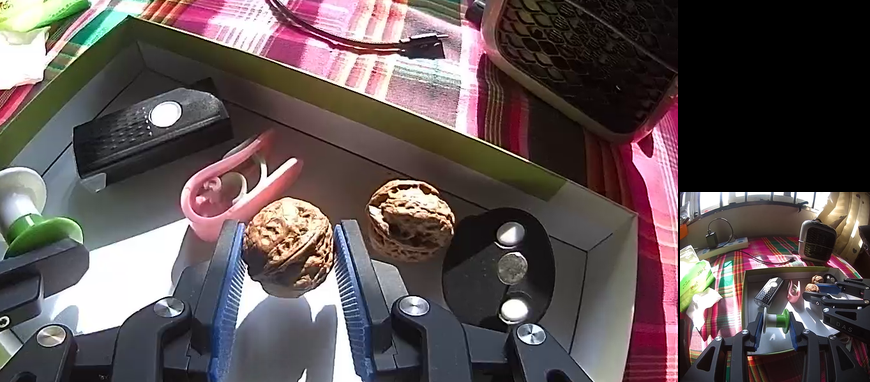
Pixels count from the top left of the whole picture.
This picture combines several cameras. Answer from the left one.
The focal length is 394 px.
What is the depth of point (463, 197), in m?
0.143
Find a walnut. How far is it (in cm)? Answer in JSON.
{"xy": [287, 246], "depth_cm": 10.5}
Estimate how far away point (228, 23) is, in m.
0.219
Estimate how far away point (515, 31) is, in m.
0.162
